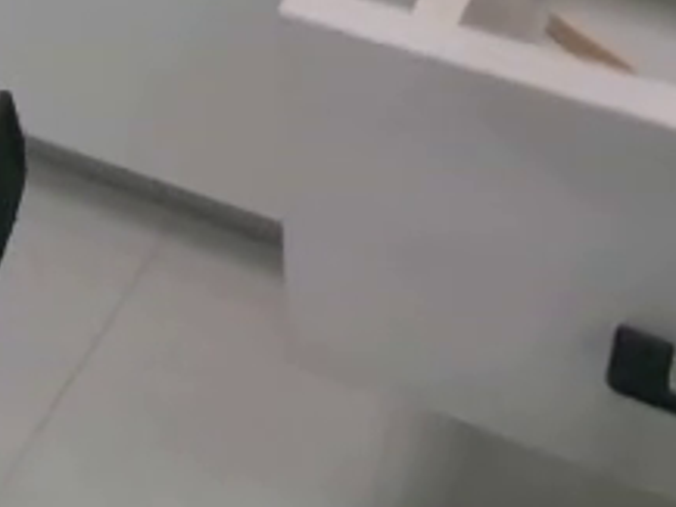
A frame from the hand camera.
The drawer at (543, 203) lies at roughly 32.6 cm from the camera.
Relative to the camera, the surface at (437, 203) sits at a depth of 34.5 cm.
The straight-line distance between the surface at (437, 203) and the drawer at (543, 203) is 3.8 cm.
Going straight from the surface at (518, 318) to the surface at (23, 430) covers 47.4 cm.
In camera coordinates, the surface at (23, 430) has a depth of 73.5 cm.
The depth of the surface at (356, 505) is 70.9 cm.
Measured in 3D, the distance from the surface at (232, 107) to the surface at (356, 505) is 28.4 cm.
